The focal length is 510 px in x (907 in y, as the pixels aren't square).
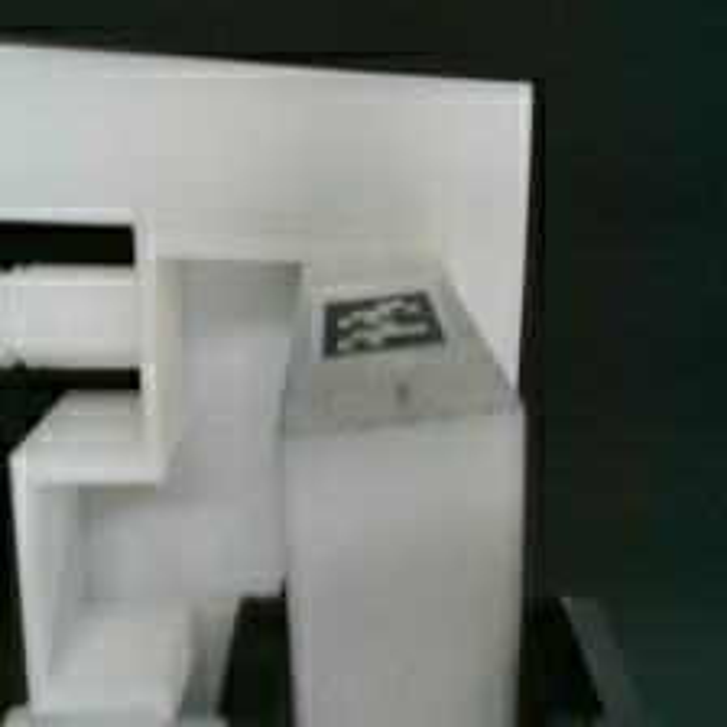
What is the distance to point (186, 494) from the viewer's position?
15.6 centimetres

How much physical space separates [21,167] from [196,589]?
0.08m

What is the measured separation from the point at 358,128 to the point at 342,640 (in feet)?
0.24

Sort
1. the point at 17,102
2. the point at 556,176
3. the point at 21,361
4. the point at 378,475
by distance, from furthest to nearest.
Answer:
1. the point at 556,176
2. the point at 21,361
3. the point at 17,102
4. the point at 378,475

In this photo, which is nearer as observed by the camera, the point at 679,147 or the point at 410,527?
the point at 410,527

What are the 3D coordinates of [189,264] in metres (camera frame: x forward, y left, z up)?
(0.147, 0.051, 0.015)

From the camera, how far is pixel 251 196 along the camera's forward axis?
0.12 meters

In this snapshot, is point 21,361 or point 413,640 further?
point 21,361

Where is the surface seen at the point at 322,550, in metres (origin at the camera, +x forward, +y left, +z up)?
(0.063, 0.006, -0.013)

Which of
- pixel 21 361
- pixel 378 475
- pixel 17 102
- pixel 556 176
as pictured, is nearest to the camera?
pixel 378 475

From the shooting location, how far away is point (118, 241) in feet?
0.47

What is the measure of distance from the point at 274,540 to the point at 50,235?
3.14 inches

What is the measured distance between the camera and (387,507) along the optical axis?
0.207ft

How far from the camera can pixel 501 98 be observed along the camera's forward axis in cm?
12.1

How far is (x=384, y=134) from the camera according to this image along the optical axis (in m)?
0.12

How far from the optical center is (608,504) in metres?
0.17

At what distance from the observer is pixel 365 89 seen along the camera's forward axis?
11.8 cm

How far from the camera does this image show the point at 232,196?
11.9cm

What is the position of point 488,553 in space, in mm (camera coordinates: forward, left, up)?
(65, -15, -14)

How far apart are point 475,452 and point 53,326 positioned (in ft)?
0.37

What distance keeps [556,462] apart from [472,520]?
114mm

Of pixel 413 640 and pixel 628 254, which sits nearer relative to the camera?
pixel 413 640
